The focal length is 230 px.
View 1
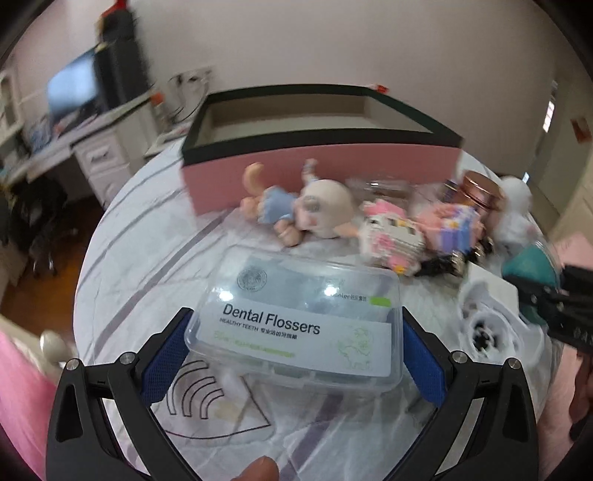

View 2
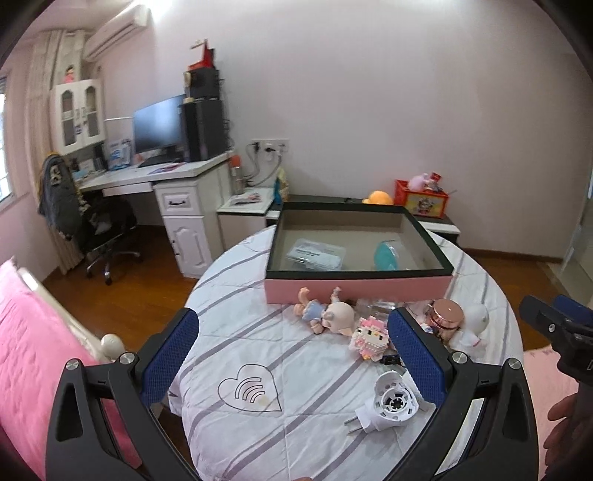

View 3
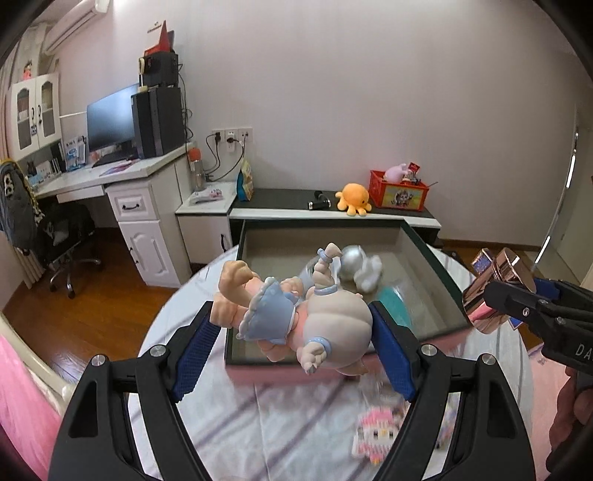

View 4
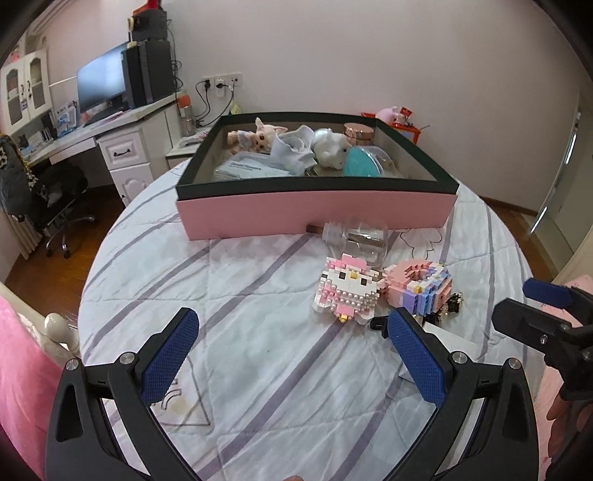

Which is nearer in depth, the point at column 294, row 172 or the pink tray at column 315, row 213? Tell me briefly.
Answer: The pink tray at column 315, row 213 sits closer.
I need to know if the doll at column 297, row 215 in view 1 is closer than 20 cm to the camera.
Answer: yes
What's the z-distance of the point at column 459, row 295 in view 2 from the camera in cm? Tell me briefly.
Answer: 30.2 cm, roughly.
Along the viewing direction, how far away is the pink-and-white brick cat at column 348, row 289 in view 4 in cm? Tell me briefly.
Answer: 14.3 cm.
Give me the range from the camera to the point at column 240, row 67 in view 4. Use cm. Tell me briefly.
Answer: The camera is 101.4 cm from the point at column 240, row 67 in view 4.
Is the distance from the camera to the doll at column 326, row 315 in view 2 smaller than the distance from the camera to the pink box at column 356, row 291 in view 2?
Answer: yes
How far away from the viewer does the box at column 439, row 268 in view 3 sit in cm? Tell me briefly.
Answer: 27.7 cm or so.
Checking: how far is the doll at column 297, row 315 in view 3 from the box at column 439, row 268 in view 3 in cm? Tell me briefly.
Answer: They're about 27.6 cm apart.
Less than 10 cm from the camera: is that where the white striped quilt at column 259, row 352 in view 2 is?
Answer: no
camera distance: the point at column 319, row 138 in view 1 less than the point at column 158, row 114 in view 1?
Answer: yes
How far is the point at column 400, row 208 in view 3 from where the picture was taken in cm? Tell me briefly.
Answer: I'd estimate 123.7 cm.
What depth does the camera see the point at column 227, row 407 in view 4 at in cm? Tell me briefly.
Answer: Its depth is about 10.6 cm.
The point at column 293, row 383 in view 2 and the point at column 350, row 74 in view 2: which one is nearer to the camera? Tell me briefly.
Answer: The point at column 293, row 383 in view 2, I think.
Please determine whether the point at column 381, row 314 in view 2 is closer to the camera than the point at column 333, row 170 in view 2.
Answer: yes
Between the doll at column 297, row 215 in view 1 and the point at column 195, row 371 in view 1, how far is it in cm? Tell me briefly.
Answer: Around 11.2 cm.
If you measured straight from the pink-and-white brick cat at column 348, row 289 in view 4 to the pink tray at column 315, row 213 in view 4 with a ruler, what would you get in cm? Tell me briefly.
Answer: Around 8.1 cm.
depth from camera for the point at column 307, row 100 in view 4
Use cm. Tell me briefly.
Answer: 117.5 cm from the camera.
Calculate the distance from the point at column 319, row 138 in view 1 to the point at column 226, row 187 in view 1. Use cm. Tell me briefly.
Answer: My estimate is 8.0 cm.
